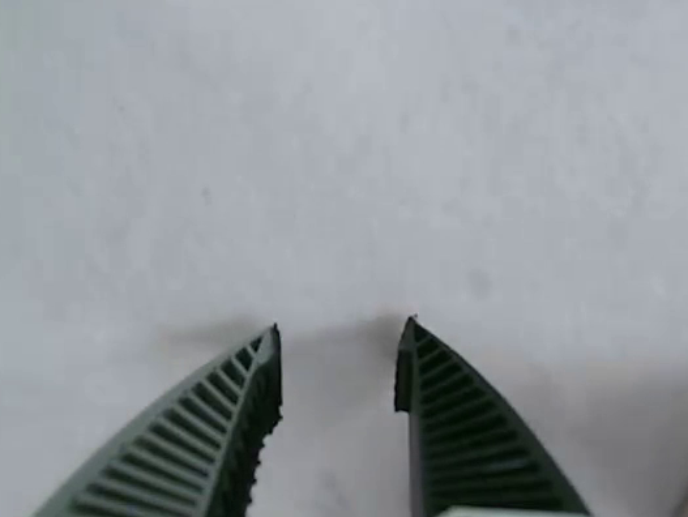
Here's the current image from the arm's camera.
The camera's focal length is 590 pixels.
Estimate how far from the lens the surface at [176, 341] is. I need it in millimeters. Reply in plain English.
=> Along the camera's viewing axis, the surface at [176, 341] is 129 millimeters out.
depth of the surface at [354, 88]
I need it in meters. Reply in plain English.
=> The surface at [354, 88] appears at a camera distance of 0.121 meters.
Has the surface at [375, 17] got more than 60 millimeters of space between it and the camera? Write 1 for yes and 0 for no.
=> 1
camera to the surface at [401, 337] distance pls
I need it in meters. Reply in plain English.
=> From the lens, the surface at [401, 337] is about 0.120 meters away.
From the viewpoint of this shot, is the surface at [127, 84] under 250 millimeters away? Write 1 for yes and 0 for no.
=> 1
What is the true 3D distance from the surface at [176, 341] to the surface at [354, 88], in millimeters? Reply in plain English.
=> The real-world distance between the surface at [176, 341] and the surface at [354, 88] is approximately 67 millimeters.
